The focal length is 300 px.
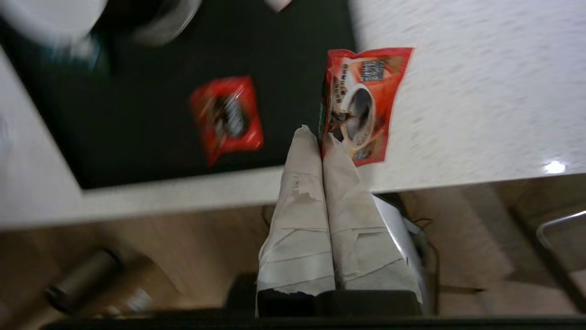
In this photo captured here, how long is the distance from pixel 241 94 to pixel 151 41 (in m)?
0.09

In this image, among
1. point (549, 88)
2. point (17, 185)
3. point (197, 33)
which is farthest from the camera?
point (17, 185)

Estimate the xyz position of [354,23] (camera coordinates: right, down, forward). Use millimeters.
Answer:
(43, -102, 208)

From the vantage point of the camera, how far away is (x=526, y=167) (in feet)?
0.71

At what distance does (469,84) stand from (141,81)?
0.899 feet

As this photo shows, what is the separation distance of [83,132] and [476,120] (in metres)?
0.38

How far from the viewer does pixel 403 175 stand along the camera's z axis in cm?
24.6

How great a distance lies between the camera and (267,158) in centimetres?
27.7

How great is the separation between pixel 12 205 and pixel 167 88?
0.35m

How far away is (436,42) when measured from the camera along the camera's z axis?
20.0 centimetres

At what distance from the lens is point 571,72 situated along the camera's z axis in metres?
0.18

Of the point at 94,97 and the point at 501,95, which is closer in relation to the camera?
the point at 501,95

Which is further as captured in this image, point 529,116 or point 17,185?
point 17,185

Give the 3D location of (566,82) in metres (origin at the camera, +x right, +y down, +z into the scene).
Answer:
(0.175, -0.054, 0.188)

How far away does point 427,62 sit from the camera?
0.21 meters

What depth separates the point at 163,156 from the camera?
0.31m

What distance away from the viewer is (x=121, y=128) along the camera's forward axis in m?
0.30

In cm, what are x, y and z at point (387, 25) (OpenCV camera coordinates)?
(6.4, -9.8, 20.4)

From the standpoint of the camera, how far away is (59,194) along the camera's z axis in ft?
1.26

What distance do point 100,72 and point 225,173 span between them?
155 millimetres

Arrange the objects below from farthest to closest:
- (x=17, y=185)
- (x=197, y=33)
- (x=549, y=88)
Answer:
(x=17, y=185), (x=197, y=33), (x=549, y=88)

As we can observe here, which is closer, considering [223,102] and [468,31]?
[468,31]

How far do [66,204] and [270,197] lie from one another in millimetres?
295
